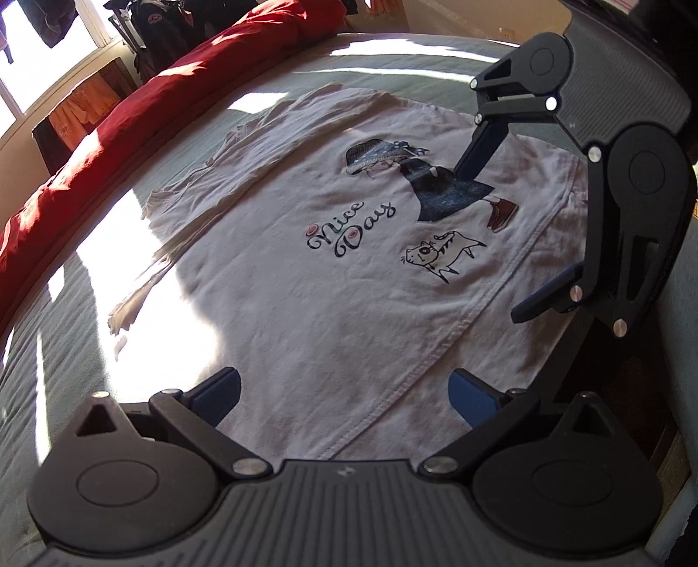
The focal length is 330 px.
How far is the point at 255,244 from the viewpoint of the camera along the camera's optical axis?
0.29 m

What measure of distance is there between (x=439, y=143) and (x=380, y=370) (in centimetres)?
23.8

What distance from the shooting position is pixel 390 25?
1518mm

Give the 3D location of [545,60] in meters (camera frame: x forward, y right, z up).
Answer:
(0.114, 0.107, 0.126)

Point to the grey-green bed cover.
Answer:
(44, 384)

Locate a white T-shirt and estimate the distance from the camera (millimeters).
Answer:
(305, 305), 233 millimeters

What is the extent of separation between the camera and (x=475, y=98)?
13.56 inches

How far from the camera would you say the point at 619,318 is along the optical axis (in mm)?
95

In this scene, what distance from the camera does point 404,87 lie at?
1.330 feet

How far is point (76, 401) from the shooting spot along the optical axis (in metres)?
0.26

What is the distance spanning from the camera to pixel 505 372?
0.17 meters

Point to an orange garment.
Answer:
(83, 104)

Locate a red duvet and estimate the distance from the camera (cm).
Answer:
(109,144), 56.1 cm

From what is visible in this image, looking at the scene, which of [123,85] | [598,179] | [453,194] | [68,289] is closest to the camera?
[598,179]

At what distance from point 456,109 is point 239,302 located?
32.9 centimetres

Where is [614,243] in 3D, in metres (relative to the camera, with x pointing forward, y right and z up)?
(0.103, 0.116, 0.022)

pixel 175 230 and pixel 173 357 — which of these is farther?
pixel 175 230

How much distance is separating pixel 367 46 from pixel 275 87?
10.46 inches

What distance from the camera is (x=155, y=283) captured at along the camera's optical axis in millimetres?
308

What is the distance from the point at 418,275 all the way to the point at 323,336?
77 millimetres

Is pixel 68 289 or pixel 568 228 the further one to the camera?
pixel 68 289
